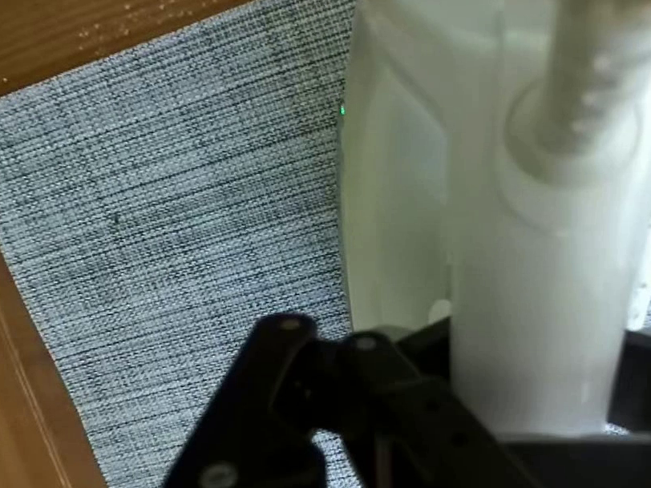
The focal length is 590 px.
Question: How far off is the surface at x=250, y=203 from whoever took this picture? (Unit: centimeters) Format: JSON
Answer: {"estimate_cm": 28.8}

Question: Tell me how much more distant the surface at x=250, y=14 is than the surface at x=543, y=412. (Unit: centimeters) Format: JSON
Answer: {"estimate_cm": 14.3}

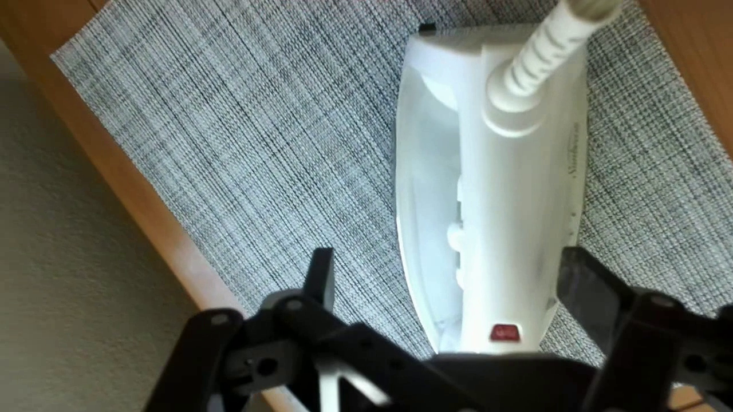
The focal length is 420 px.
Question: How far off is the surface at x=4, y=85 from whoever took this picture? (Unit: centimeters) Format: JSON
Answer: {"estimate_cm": 34.1}

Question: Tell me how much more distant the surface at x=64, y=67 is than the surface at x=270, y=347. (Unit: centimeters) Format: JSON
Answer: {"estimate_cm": 19.3}

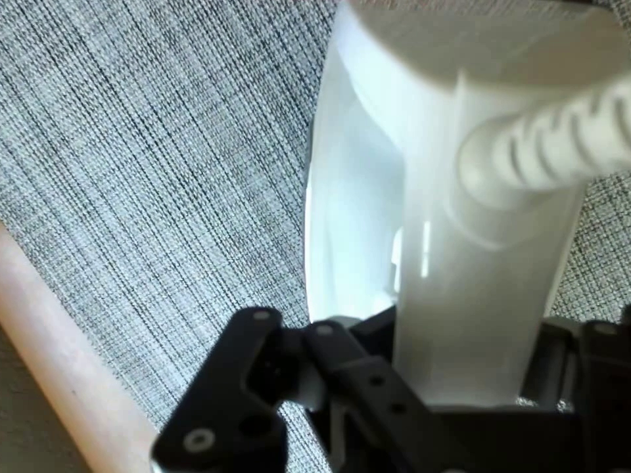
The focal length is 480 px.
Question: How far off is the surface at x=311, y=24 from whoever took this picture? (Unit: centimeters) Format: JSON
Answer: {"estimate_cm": 22.1}

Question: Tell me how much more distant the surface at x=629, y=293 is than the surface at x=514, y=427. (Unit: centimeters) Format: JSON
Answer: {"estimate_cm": 14.2}

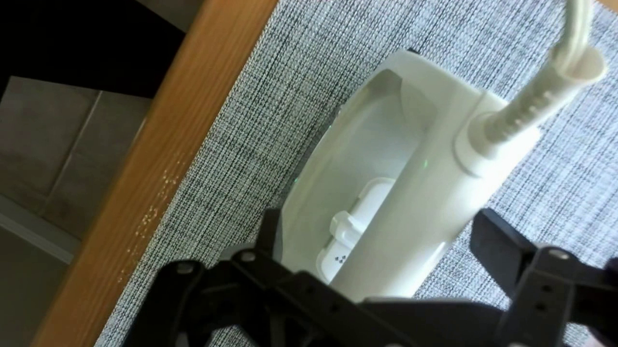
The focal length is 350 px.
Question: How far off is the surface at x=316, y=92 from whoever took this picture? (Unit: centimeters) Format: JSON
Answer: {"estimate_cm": 24.5}

